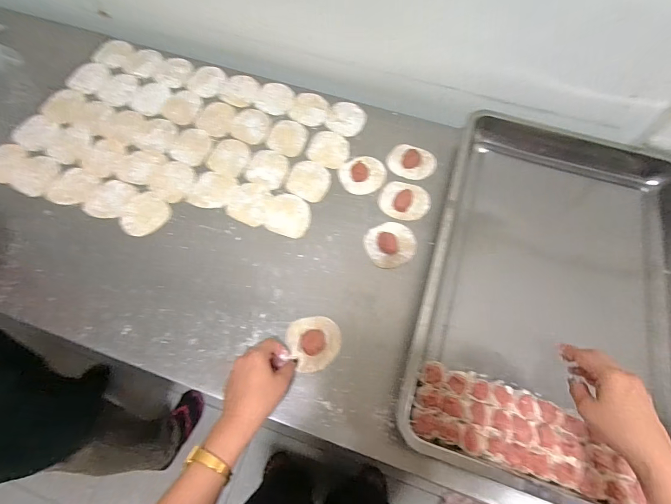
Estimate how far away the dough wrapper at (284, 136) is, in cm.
68.5
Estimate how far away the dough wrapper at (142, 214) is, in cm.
59.5
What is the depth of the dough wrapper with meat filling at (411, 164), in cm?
65.6
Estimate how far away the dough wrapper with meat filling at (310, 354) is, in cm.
50.5
